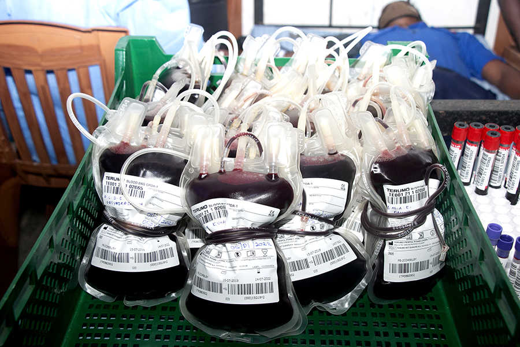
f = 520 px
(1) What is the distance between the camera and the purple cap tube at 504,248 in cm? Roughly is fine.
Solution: Close to 65 centimetres.
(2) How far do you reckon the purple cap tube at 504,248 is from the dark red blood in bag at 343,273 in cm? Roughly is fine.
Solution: roughly 23 centimetres
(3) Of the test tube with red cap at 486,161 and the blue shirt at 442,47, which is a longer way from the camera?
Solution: Probably the blue shirt.
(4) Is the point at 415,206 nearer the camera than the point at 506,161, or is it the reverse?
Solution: The point at 415,206 sits closer.
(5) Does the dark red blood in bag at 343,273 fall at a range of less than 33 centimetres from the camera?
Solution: Nope.
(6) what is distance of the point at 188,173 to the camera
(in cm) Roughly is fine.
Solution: 56 centimetres or so.
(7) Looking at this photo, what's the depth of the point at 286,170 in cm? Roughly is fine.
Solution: The camera is 56 centimetres from the point at 286,170.
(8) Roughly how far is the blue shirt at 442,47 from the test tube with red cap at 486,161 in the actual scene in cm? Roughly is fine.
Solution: Close to 84 centimetres.
